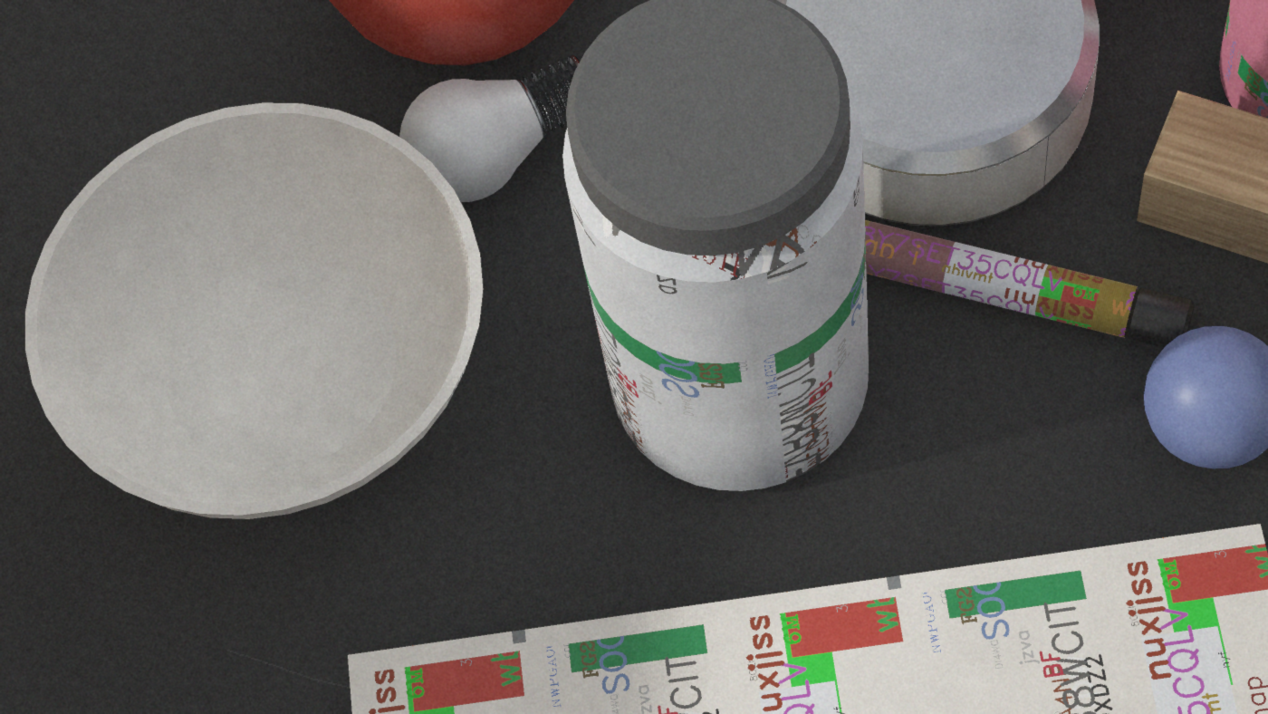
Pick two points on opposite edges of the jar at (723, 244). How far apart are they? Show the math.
Physical size ≈ 6.4 cm
Opposite edges: (581, 248), (865, 241)
Size in the image = √((865 - 581)² + (248 - 241)²) = 284 px
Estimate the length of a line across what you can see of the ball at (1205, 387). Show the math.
Physical size ≈ 3.4 cm
Opposite edges: (1205, 326), (1205, 467)
Size in the image = 467 - 326 = 141 px
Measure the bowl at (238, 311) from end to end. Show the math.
Physical size ≈ 11.5 cm
Opposite edges: (25, 311), (480, 311)
Size in the image = 480 - 25 = 455 px
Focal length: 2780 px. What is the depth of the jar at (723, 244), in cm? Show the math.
Distance from the camera = focal length × physical size / size in the image = 2780 × 6.4 / 284 = 62.6 cm
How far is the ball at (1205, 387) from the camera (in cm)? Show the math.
Distance from the camera = focal length × physical size / size in the image = 2780 × 3.4 / 141 = 67.0 cm
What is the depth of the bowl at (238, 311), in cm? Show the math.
Distance from the camera = focal length × physical size / size in the image = 2780 × 11.5 / 455 = 70.3 cm
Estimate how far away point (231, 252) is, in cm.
73.5
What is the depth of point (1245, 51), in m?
0.706
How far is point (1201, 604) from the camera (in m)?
0.665
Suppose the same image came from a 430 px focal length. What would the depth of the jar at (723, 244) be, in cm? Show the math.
Distance from the camera = focal length × physical size / size in the image = 430 × 6.4 / 284 = 9.7 cm
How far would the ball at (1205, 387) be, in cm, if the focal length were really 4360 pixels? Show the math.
Distance from the camera = focal length × physical size / size in the image = 4360 × 3.4 / 141 = 105.1 cm
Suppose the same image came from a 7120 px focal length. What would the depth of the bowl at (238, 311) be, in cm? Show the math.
Distance from the camera = focal length × physical size / size in the image = 7120 × 11.5 / 455 = 180.0 cm
